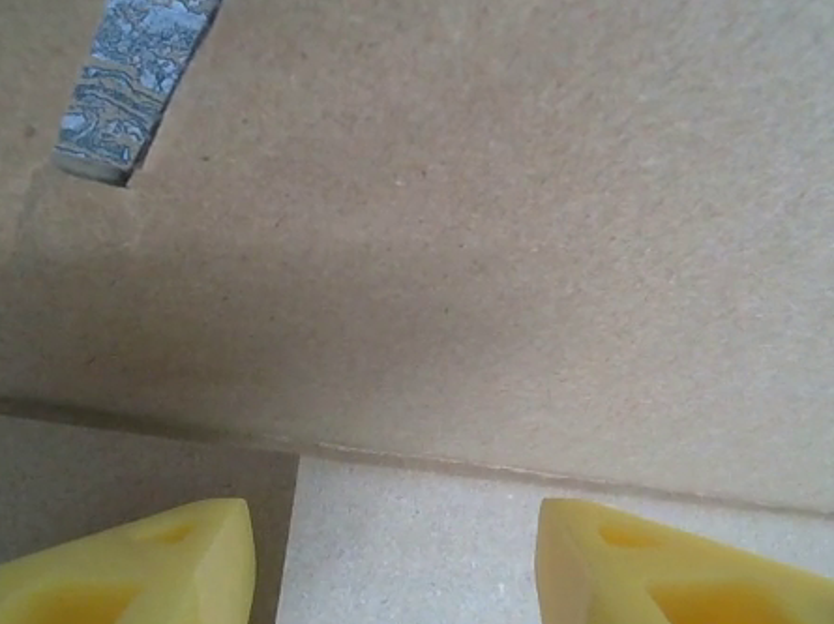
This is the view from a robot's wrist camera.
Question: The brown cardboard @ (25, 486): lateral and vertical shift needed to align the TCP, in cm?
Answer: 4.6 cm left / 0.7 cm up.

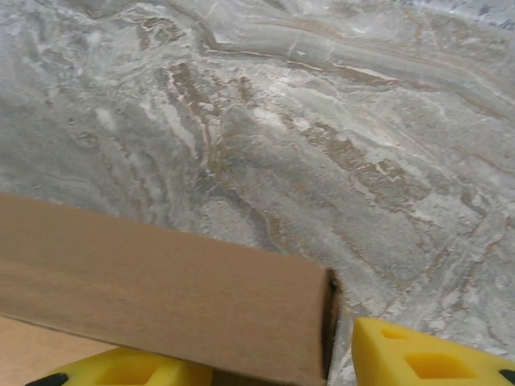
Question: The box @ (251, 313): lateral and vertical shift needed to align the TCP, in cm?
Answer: 0.8 cm left / 1.3 cm up.

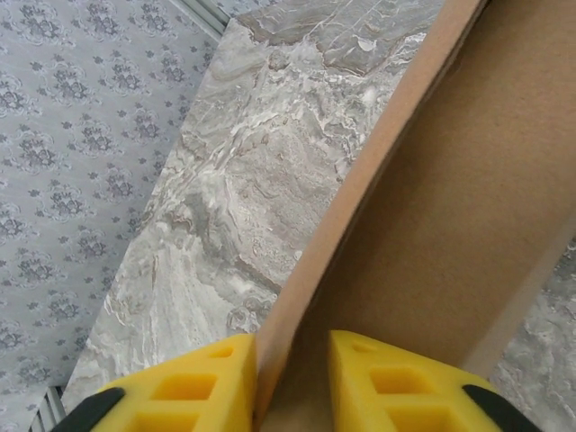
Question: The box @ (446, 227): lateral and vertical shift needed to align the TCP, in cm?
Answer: 3.9 cm right / 3.1 cm up.

